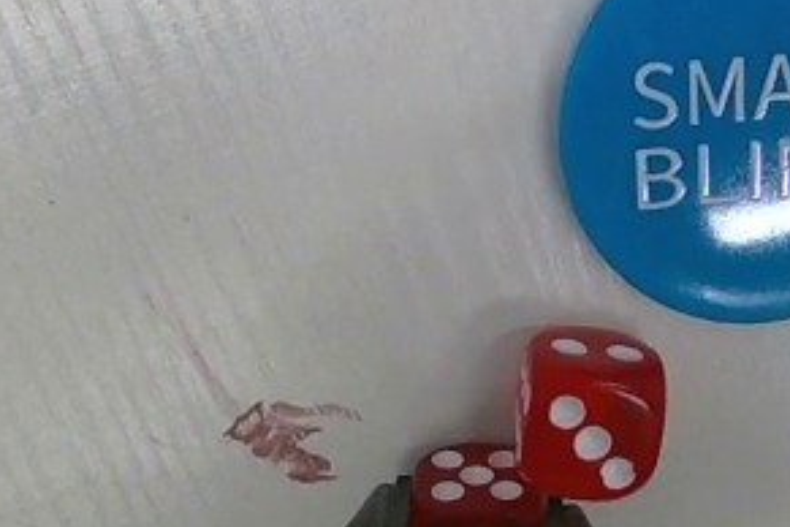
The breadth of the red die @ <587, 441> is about 1.8 cm.
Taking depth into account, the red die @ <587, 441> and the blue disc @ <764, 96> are 4.7 cm apart.
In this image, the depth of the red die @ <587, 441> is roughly 13.1 cm.
